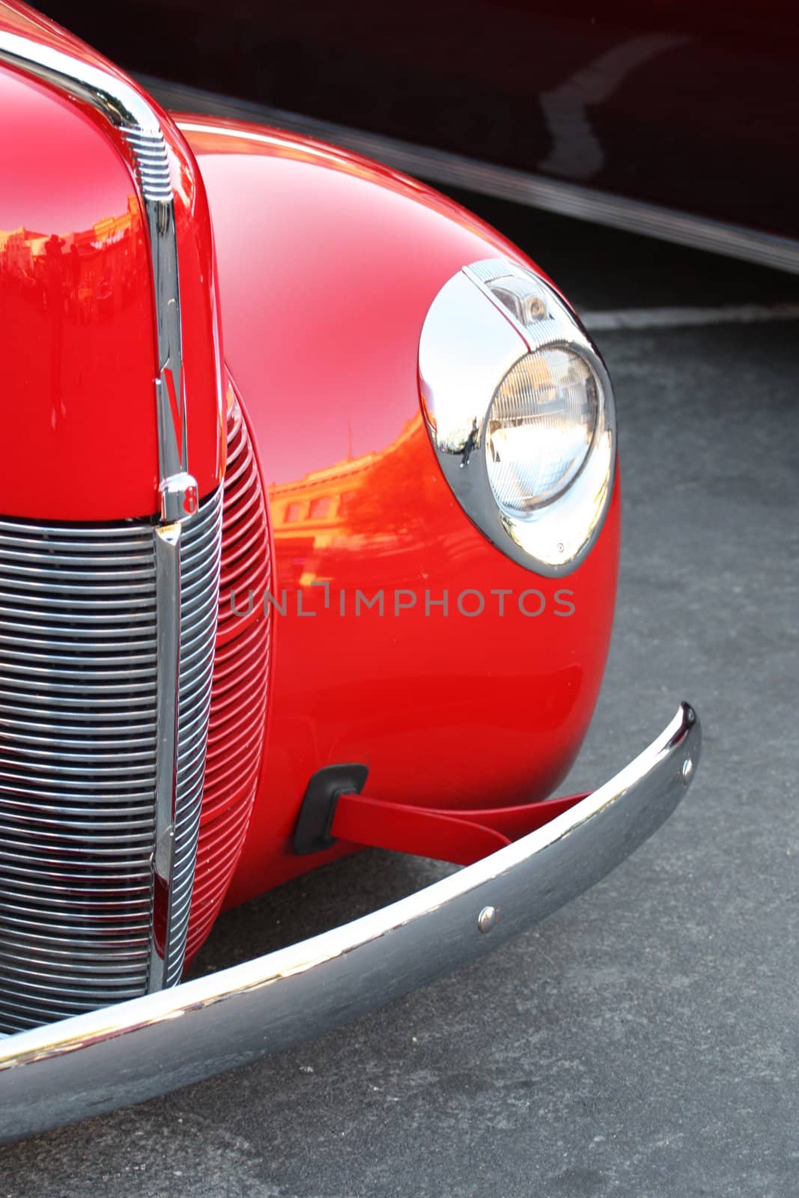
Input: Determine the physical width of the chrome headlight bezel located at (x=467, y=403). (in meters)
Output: 0.195 m.
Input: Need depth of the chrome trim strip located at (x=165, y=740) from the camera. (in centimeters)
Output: 201.3 cm.
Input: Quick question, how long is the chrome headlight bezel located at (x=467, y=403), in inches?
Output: 13.2 in.
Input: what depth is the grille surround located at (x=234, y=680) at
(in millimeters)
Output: 2167 mm.
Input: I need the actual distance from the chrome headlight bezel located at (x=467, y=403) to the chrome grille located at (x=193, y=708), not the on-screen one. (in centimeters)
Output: 48.6 cm.
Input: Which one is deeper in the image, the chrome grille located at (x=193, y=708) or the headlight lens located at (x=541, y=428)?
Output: The headlight lens.
